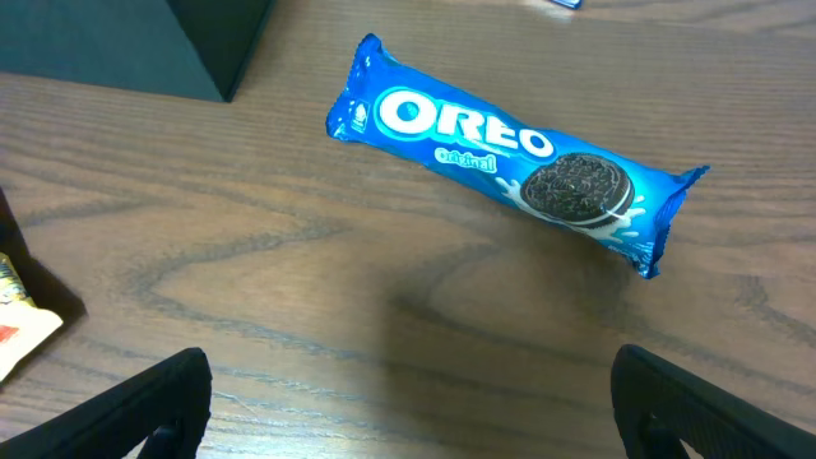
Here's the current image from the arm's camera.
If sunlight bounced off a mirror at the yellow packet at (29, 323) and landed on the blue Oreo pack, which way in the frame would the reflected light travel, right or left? right
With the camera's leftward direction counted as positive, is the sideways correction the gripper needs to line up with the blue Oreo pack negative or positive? negative
